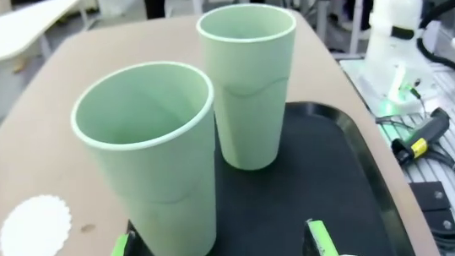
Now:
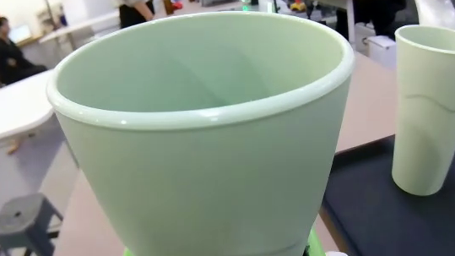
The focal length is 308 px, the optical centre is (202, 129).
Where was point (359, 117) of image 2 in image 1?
hidden
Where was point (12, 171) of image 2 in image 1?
[14, 90]
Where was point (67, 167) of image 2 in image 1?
hidden
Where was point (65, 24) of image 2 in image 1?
out of view
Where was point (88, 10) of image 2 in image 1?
out of view
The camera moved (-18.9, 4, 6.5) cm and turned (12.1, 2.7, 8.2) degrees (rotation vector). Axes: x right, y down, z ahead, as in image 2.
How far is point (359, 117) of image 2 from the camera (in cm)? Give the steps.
Same point in image 1: hidden, so can't triangulate
Depth by eye ≈ 41.7 cm
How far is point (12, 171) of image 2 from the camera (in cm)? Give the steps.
Same point in image 1: (14, 90)
Lens distortion: too large to triangulate
Depth by eye ≈ 231.3 cm
